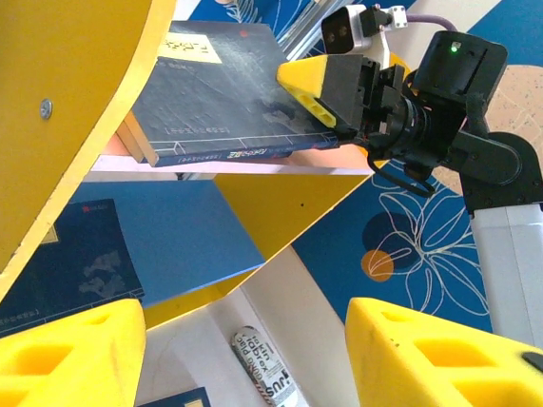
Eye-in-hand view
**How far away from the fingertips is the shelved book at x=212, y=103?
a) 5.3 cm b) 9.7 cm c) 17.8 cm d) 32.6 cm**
c

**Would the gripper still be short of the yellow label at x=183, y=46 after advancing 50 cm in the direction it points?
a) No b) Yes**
a

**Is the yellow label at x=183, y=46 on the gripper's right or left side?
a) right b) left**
b

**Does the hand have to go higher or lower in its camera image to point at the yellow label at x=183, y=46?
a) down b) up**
b

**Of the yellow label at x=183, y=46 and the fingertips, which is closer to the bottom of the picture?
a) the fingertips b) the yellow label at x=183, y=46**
a

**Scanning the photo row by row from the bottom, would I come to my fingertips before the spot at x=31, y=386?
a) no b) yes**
a

